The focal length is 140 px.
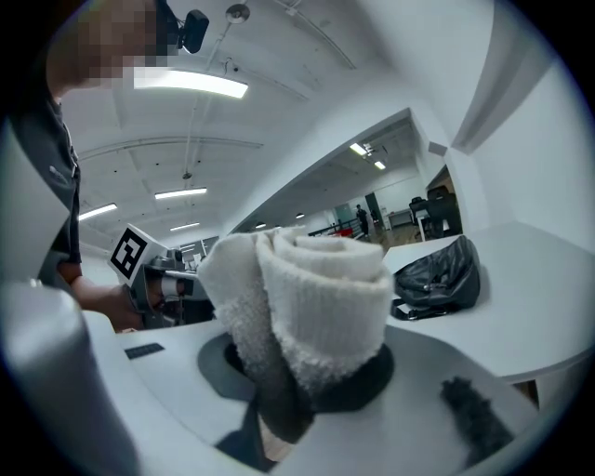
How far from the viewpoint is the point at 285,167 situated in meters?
2.65

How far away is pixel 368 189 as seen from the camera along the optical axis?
5380 millimetres

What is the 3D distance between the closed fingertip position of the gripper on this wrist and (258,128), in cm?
346.0

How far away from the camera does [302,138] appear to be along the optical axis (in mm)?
2182

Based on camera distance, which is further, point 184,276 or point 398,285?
point 398,285

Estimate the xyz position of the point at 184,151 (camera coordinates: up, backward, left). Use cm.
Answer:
(203.0, -229.5, 261.2)

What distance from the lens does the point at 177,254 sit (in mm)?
190

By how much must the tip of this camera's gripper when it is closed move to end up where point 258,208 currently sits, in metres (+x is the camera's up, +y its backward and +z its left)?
(0.973, -3.767, 1.176)

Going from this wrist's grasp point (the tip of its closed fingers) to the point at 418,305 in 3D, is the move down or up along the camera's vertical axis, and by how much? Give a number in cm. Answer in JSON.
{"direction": "down", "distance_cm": 13.1}

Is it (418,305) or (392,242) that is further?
(392,242)

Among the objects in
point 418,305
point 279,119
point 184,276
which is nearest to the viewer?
point 184,276

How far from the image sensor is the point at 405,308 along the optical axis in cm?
34.3

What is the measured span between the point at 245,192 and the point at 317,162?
276.9cm

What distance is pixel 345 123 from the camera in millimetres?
1611

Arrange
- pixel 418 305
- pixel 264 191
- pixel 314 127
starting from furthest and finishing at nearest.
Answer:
pixel 264 191
pixel 314 127
pixel 418 305

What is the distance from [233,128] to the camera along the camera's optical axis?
217.7 cm

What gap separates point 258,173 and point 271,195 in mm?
836

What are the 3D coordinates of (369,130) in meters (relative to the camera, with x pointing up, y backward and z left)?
(1.489, -1.482, -0.939)

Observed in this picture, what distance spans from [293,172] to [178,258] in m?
2.71

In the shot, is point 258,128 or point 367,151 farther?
point 367,151

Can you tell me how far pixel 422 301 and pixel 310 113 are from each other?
9.373 ft

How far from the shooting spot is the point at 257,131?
249.8cm

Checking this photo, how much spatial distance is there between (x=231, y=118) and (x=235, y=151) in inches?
47.24

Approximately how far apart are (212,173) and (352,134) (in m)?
4.00

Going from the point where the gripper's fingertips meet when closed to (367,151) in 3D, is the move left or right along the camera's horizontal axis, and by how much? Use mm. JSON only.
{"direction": "right", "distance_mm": 1978}

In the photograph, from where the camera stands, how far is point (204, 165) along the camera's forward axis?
10.237 ft

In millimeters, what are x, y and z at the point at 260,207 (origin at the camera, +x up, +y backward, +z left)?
(931, -3812, 1111)
